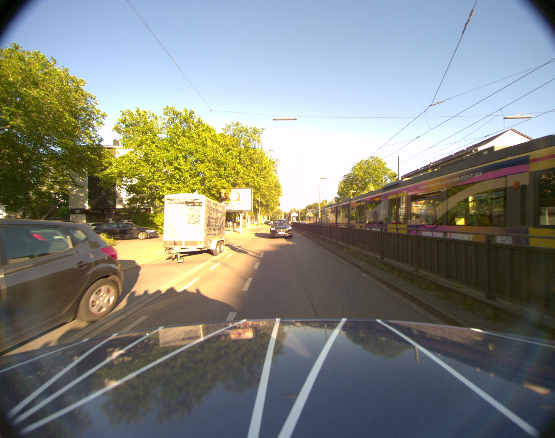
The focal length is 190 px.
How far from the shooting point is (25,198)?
24.3m

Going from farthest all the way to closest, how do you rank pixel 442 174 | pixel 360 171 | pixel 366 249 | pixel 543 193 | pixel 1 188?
1. pixel 360 171
2. pixel 1 188
3. pixel 442 174
4. pixel 366 249
5. pixel 543 193

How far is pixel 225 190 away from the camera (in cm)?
2119

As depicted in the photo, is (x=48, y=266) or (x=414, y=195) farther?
(x=414, y=195)

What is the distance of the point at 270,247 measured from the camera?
11.9m

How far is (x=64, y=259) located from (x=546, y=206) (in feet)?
29.6

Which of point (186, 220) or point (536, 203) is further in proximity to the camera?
point (186, 220)

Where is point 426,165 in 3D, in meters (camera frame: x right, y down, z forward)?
(45.58, -17.20, 60.11)

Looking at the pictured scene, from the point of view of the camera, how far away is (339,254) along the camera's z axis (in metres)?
8.27

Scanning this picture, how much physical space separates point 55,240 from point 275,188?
37869 millimetres

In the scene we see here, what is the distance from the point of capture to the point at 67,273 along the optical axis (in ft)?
8.71

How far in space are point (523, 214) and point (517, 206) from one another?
0.76ft

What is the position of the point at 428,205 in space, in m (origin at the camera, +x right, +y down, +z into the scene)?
(5.62, -0.58, 7.31)

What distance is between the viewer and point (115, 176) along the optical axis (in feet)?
60.7

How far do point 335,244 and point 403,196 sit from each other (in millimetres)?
3769

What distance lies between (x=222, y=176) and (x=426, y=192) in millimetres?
18011

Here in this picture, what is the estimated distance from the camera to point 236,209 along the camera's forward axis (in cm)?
2277

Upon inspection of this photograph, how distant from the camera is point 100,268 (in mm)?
3178

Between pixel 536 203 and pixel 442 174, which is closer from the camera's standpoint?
pixel 536 203

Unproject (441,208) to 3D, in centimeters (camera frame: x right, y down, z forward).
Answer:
(555, -42, 664)

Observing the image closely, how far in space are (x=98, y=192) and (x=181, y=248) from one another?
3018 cm

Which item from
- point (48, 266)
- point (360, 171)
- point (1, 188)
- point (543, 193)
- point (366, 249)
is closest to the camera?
point (48, 266)

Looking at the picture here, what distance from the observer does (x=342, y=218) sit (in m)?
17.2
